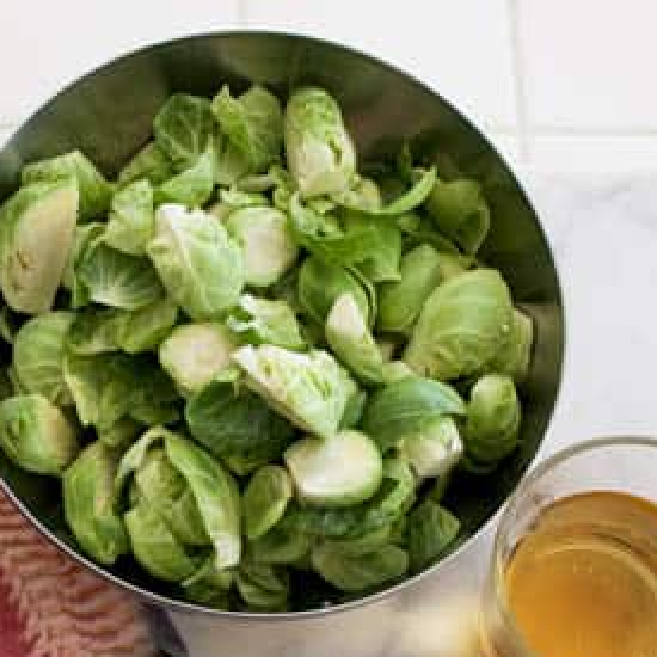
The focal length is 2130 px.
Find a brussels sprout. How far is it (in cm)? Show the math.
Pixel: (34, 242)
Opposite edges: (17, 311), (48, 180)
Apparent size = √((48 − 17)² + (311 − 180)²) = 135 px
Real size ≈ 4.5 cm
Distance = focal length × real size / apparent size = 2130 × 4.5 / 135 = 71.0 cm
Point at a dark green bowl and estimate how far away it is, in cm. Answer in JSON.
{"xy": [376, 132], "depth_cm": 72.9}
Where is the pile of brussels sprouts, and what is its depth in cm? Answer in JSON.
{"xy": [254, 350], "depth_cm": 66.6}
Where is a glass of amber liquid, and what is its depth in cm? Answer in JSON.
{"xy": [622, 586], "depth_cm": 74.4}
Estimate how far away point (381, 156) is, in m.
0.73
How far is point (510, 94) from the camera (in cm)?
86.5
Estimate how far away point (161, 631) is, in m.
0.76
